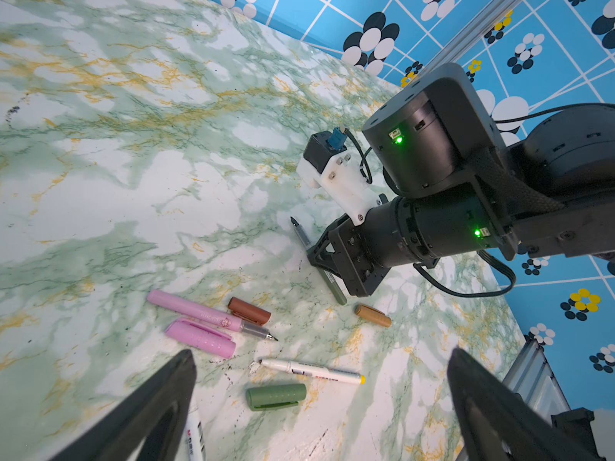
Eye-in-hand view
Prompt: Find a pink pen. Give the pixel, then the depth in centimeters.
Response: [203, 313], 23.5 centimetres

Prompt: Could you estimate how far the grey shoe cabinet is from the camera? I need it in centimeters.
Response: no grey shoe cabinet in view

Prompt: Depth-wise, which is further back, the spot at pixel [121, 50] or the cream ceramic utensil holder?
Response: not in this picture

Prompt: The spot at pixel [157, 228] is how far from the camera? I need it in centimeters.
Response: 24.8 centimetres

